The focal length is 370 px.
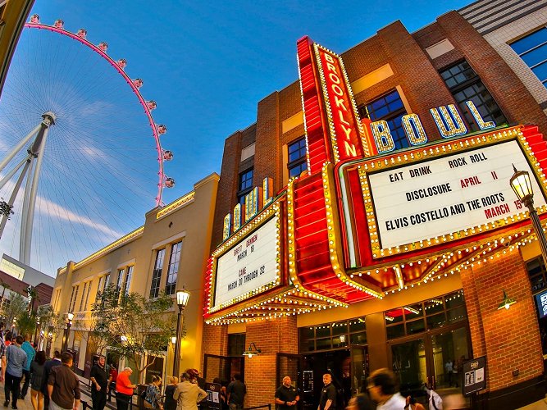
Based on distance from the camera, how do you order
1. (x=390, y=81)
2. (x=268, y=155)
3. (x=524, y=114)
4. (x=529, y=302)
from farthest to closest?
(x=268, y=155) → (x=390, y=81) → (x=524, y=114) → (x=529, y=302)

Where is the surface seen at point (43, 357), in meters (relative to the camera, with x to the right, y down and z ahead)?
(-5.63, 3.75, 9.06)

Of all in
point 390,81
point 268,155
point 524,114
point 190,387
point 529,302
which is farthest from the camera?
point 268,155

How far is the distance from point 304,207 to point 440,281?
5415 mm

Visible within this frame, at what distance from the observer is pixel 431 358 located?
11.5 meters

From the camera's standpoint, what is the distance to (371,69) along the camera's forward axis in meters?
17.9

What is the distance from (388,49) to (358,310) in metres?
12.0

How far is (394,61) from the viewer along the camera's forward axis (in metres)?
16.9

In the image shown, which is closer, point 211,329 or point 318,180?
point 318,180

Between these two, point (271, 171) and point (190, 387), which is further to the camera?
point (271, 171)

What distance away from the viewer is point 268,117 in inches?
853

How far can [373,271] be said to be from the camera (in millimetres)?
8901

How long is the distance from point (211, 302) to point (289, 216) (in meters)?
6.60

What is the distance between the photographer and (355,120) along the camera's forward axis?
552 inches

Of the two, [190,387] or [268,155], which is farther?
[268,155]

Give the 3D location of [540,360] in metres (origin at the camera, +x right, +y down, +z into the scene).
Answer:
(6.48, 3.77, 8.97)

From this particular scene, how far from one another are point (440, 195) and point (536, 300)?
390 centimetres

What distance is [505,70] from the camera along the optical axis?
537 inches

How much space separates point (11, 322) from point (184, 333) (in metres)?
56.0

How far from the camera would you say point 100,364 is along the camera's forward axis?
12315 millimetres

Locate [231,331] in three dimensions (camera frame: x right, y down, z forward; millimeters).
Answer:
(-2049, 6206, 18108)

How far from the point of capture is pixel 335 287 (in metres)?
10.5

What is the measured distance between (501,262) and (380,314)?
4.67m
